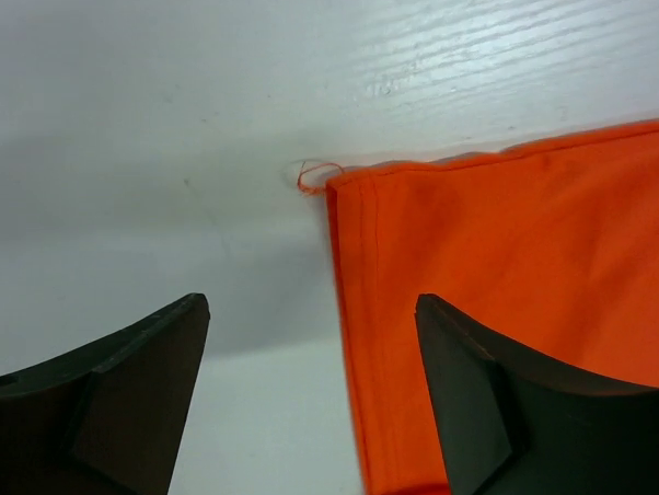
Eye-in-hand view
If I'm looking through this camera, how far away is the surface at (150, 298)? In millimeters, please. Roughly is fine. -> Looks like 200mm.
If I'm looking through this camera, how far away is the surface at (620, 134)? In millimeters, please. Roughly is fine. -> Looks like 185mm.
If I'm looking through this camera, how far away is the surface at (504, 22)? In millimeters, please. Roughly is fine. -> Looks like 166mm.
